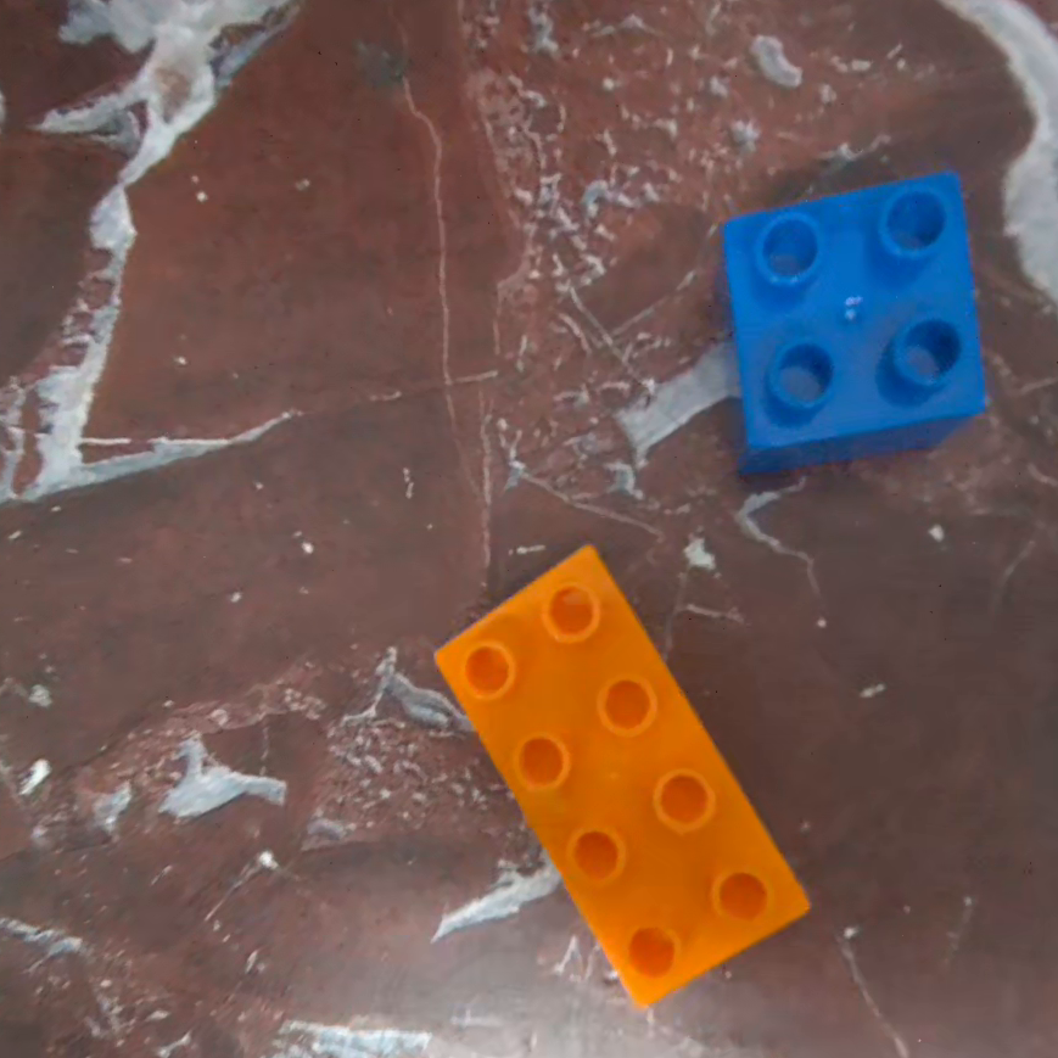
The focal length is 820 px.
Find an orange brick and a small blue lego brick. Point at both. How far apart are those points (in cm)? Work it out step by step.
Orange brick: at (613, 766), depth ~ 12.6 cm
Small blue lego brick: at (847, 274), depth ~ 11.6 cm
Difference across the image ~ 7.3 cm
Depth difference = 12.6 - 11.6 = 1.0 cm
Distance = sqrt(difference across the image**2 + depth difference**2) = sqrt(7.3**2 + 1.0**2) = 7.4 cm
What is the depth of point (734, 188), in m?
0.127
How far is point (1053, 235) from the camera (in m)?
0.109
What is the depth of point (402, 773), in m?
0.153
